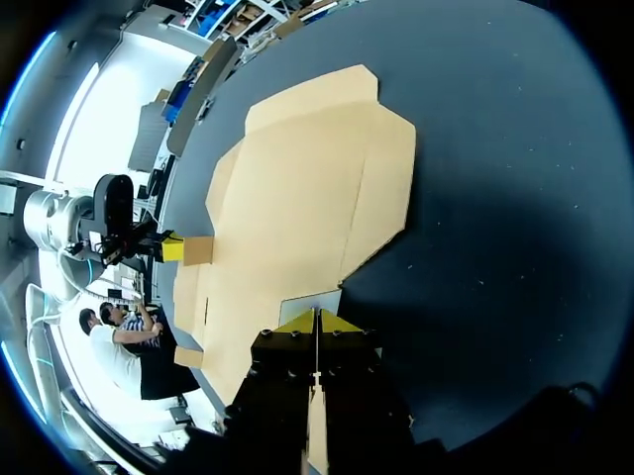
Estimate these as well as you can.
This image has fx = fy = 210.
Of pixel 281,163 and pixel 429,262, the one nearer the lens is pixel 429,262.
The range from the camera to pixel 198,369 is twenty-six centimetres.
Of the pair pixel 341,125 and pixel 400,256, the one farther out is pixel 341,125.
